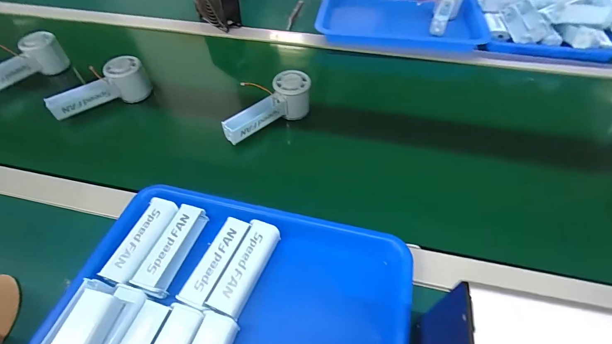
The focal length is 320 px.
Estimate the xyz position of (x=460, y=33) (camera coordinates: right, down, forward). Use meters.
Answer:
(0.317, -0.283, 0.659)

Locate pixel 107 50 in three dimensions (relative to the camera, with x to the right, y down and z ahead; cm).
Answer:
(-49.5, -30.3, 80.1)

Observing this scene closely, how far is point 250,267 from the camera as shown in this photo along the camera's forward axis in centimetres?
33.7

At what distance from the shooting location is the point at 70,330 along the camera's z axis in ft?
0.910

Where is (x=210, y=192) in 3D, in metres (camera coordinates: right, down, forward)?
(-0.267, 0.056, 0.897)

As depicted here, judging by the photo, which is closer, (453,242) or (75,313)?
(75,313)

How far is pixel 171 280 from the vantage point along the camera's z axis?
13.60 inches

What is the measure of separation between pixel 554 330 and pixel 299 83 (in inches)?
15.91

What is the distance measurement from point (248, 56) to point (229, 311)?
685 millimetres

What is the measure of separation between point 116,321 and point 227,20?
0.583m

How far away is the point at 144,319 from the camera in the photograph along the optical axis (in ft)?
0.993

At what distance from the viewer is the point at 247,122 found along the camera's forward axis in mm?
466

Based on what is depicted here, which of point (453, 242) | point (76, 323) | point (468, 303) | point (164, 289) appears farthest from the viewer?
point (453, 242)

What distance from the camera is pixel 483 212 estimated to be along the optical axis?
519mm

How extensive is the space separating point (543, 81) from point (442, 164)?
1.129ft

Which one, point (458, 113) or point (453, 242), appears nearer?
point (453, 242)

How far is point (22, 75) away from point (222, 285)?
1.790ft

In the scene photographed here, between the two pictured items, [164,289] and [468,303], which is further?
[164,289]

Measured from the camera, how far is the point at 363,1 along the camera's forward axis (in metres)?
0.760

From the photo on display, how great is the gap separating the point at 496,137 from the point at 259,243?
1.405ft

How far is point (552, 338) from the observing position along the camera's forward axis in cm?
19.4

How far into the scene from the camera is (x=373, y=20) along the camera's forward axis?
0.779m

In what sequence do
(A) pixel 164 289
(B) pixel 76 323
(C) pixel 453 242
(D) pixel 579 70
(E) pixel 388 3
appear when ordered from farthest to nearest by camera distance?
(E) pixel 388 3 > (D) pixel 579 70 > (C) pixel 453 242 > (A) pixel 164 289 > (B) pixel 76 323
